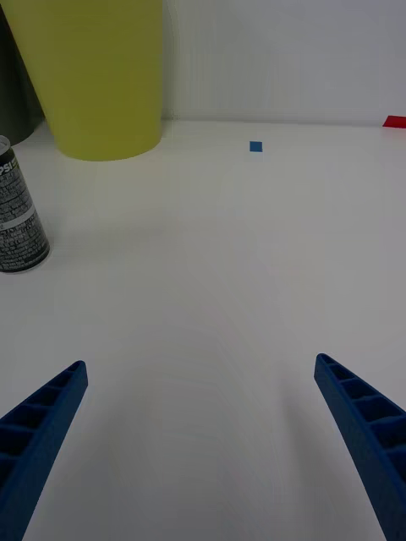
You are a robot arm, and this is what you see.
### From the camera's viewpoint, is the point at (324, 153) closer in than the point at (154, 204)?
No.

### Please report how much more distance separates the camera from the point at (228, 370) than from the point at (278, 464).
4.3 cm.

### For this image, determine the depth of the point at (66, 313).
26.1 cm.

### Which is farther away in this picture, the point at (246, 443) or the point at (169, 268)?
The point at (169, 268).

